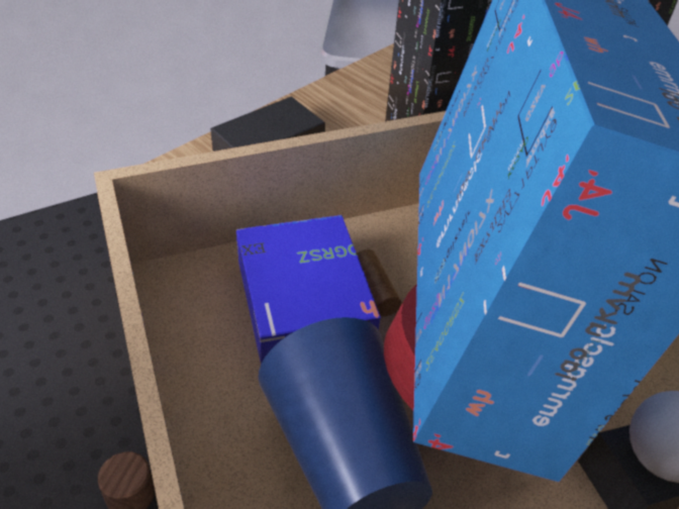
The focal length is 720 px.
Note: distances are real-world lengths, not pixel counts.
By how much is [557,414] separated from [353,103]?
0.402 meters

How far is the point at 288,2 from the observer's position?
2.740 metres

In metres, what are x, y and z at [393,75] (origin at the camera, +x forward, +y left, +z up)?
(0.541, -0.040, 0.134)

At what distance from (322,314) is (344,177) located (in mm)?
115

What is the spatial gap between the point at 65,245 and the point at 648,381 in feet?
1.255

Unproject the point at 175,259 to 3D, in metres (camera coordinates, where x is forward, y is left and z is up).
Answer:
(0.480, 0.109, -0.003)

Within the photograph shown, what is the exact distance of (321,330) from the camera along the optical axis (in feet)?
1.171

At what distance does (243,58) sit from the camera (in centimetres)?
244.5

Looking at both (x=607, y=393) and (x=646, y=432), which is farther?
(x=646, y=432)

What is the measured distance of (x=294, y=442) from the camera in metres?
0.345

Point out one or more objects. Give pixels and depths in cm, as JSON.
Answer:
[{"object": "ball", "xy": [678, 436], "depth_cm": 32.8}, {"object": "box", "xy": [301, 278], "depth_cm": 43.2}, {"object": "cup", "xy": [345, 417], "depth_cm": 33.0}, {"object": "cylinder", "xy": [379, 283], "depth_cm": 45.1}]

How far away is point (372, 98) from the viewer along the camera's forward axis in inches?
24.84

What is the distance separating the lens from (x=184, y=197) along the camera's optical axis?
45.2cm

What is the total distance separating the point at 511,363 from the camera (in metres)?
0.265

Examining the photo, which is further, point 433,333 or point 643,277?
point 433,333

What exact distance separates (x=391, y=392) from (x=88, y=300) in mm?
216

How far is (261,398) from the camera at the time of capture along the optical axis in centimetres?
40.8
